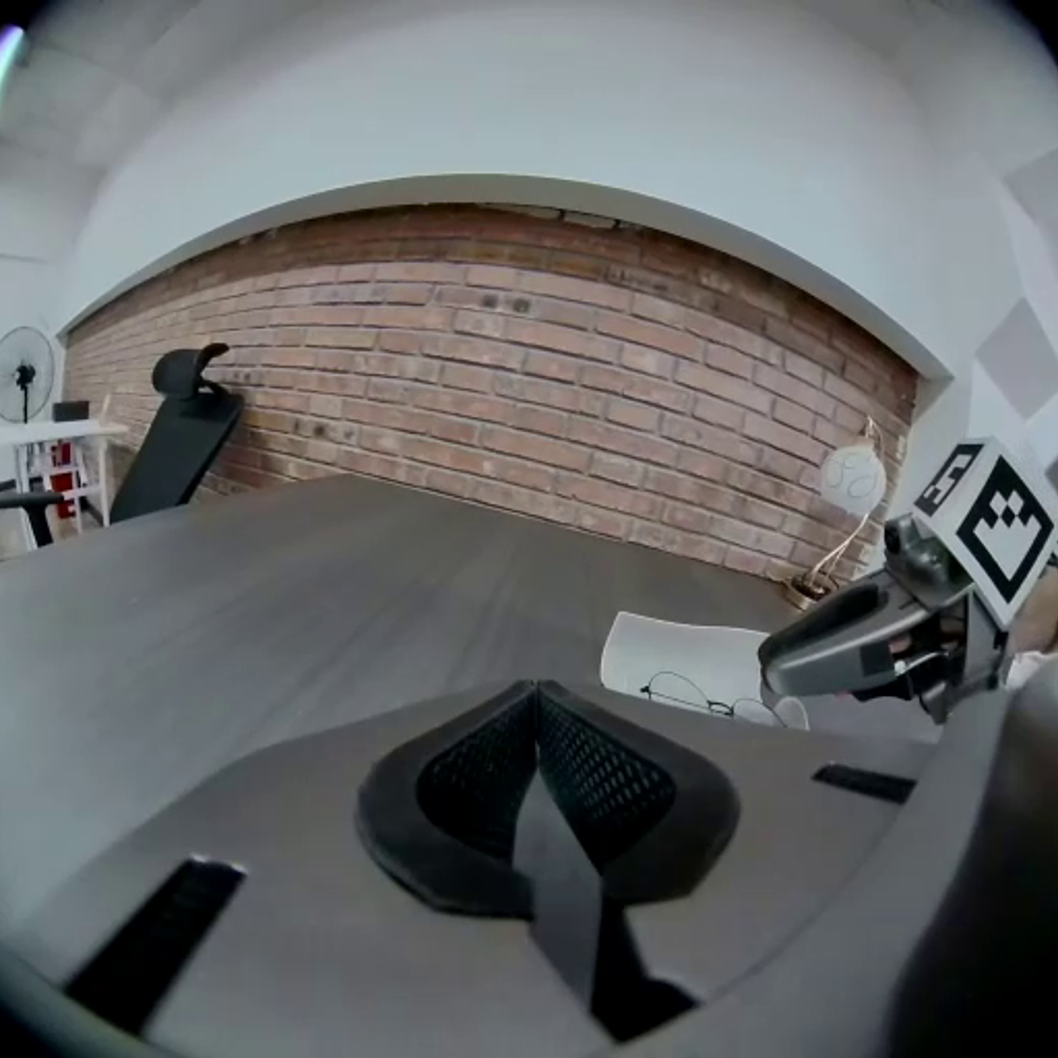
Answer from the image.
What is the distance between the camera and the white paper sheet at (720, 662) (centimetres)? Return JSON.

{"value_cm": 23}

